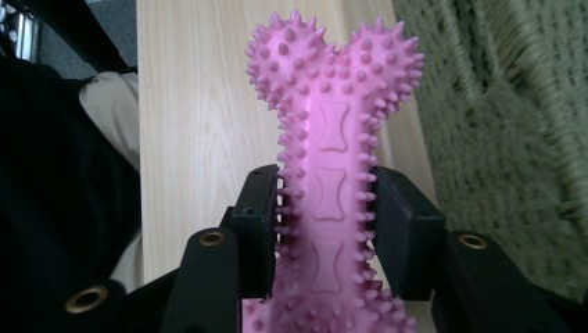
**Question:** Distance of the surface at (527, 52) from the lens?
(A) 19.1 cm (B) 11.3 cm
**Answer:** B

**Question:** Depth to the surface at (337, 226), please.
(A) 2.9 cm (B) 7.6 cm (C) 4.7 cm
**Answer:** B

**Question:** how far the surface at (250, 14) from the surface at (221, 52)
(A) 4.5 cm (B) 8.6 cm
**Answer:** A

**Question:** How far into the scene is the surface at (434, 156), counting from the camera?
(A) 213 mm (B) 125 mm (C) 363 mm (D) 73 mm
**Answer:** A

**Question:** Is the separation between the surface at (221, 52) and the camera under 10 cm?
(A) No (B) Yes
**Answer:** A

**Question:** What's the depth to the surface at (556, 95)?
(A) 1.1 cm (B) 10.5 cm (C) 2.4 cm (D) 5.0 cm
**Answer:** B

